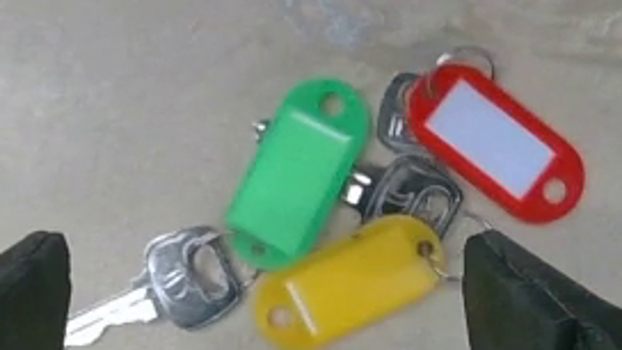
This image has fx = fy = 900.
Is it accurate to tell a viewer of this photo that the red tag at [508, 154] sits on the right side of the yellow tag at [371, 275]?
Options: no | yes

yes

Turning the picture 90 degrees clockwise into portrait, which half would hold the red tag at [508, 154], the bottom or top?
Options: top | bottom

bottom

